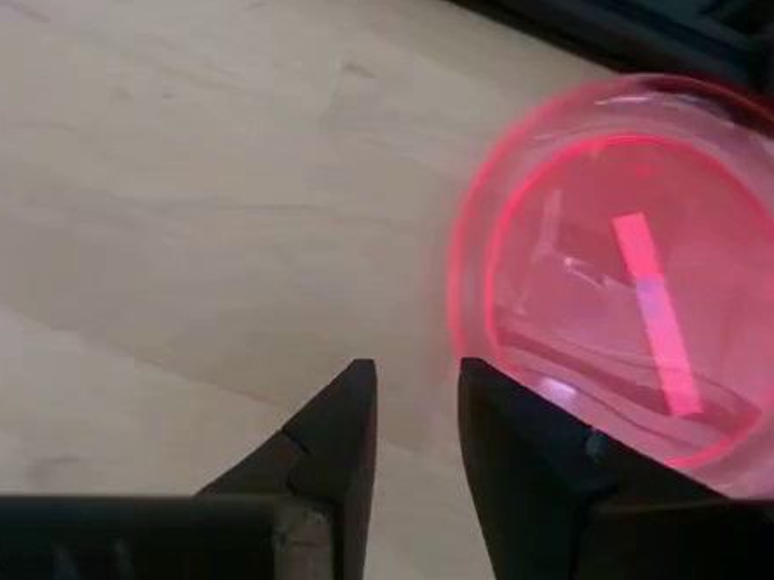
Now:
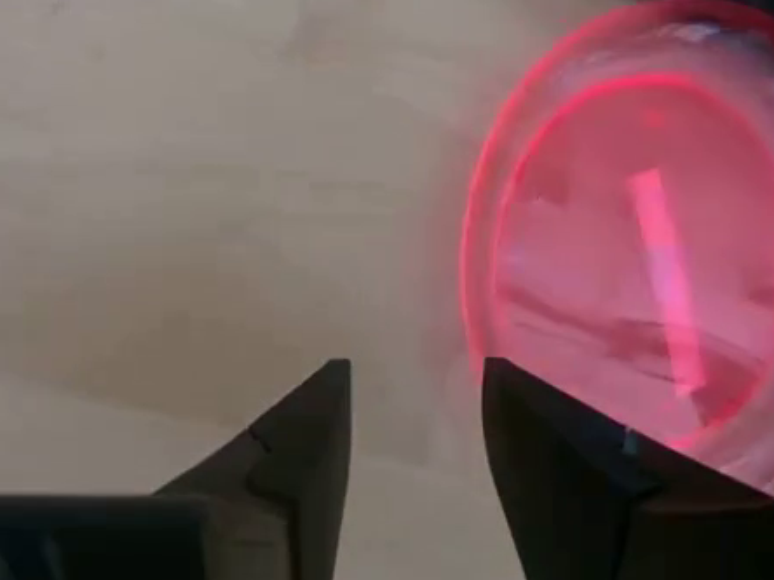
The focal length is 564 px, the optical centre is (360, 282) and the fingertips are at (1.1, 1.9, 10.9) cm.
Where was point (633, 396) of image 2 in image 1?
[629, 419]
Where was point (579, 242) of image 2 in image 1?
[568, 277]
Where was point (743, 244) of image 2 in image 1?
[732, 282]
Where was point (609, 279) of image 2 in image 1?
[599, 311]
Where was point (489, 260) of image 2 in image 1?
[484, 289]
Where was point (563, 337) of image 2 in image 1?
[557, 364]
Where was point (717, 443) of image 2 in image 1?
[715, 464]
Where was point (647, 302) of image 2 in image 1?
[638, 333]
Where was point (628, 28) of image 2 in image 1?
[601, 98]
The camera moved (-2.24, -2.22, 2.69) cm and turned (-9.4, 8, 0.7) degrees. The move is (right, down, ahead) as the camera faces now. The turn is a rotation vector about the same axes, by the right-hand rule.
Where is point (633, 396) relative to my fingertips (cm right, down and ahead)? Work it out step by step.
Same point in image 1: (629, 419)
Lens distortion: small
With the camera's turn undone = (629, 419) rotated by (9.4, -8, -0.7) degrees = (533, 317)
Disparity in x = 533 - 633 = -100 px
Pixels from centre = 533 - 360 = 173 px
Depth = (focal length * move right - pixels from centre * move ahead) / disparity = (564 * (-2.24) - 173 * 2.69) / (-100) = (-1263.36 - 465.37) / (-100) = -1728.73 / (-100) = 17.3 cm
Right of the camera = (x - centre x) * depth / focal length = (633 - 360) * 17.3 / 564 = 8.4 cm
Down from the camera = (y - centre y) * depth / focal length = (396 - 282) * 17.3 / 564 = 3.5 cm
Offset = (right, down, depth) - fingertips = (8.4, 3.5, 17.3) - (1.1, 1.9, 10.9) = (7.3, 1.6, 6.4) cm
Between the fingers? no
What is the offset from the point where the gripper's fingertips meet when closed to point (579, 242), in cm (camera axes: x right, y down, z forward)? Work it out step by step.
Same point in image 1: (568, 277)
Lens distortion: small
With the camera's turn undone = (568, 277) rotated by (9.4, -8, -0.7) degrees = (484, 183)
Disparity in x = 484 - 579 = -95 px
Pixels from centre = 484 - 360 = 124 px
Depth = (focal length * move right - pixels from centre * move ahead) / disparity = (564 * (-2.24) - 124 * 2.69) / (-95) = (-1263.36 - 333.56) / (-95) = -1596.92 / (-95) = 16.8 cm
Right of the camera = (x - centre x) * depth / focal length = (579 - 360) * 16.8 / 564 = 6.5 cm
Down from the camera = (y - centre y) * depth / focal length = (242 - 282) * 16.8 / 564 = -1.2 cm
Offset = (right, down, depth) - fingertips = (6.5, -1.2, 16.8) - (1.1, 1.9, 10.9) = (5.4, -3.1, 5.9) cm
Between the fingers? no
